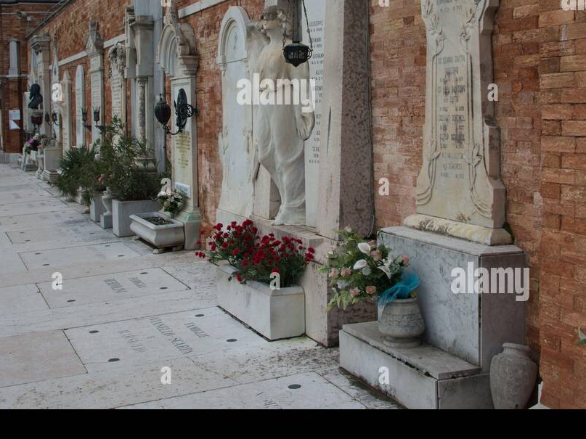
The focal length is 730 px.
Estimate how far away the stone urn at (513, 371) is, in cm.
403.9
